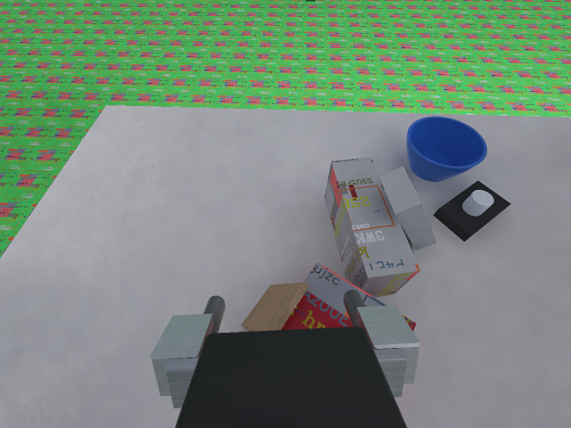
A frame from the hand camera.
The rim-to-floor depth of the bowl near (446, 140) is 1.6 in.
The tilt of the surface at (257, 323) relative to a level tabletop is 62°.
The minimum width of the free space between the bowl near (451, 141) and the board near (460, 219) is 0.7 in.
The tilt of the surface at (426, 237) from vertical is 0°.
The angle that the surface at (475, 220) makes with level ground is 1°.
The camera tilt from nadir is 33°.
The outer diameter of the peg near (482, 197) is 0.8 in.
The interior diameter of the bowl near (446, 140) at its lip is 3.3 in.
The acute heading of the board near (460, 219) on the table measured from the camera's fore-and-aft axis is 57°.
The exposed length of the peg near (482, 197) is 0.8 in.
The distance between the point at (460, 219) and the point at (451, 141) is 4.7 in.
